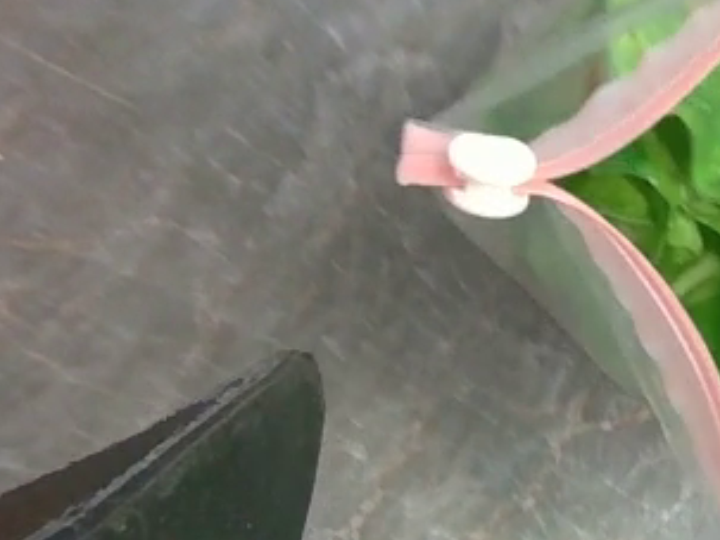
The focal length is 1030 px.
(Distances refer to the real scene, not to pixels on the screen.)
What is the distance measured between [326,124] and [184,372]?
117 mm

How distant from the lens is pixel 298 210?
441mm

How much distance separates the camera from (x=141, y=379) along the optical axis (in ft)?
1.368

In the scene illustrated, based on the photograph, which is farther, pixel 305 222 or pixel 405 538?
pixel 305 222

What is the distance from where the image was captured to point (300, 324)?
16.85 inches

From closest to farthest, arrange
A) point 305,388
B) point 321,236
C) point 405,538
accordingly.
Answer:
point 305,388 → point 405,538 → point 321,236

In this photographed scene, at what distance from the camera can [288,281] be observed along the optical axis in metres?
0.432

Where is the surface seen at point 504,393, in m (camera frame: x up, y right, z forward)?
(-0.051, 0.060, 0.428)

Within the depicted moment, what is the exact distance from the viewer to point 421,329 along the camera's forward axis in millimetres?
431

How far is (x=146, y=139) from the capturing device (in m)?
0.443

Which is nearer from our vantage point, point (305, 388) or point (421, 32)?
point (305, 388)

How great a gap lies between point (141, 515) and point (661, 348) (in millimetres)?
133

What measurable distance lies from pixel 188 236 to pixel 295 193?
0.045 metres

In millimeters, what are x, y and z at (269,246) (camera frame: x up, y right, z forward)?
(10, -34, 435)

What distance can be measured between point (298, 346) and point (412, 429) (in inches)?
2.19

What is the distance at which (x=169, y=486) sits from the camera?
0.108 m

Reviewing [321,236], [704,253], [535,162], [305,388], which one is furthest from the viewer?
[321,236]

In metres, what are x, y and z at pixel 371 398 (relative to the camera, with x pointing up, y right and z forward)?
(-0.051, 0.006, 0.423)

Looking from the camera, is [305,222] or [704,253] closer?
[704,253]

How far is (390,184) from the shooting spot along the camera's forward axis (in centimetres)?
44.7

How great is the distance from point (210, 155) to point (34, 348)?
97mm

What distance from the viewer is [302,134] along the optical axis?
450 millimetres

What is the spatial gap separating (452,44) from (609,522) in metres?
0.221
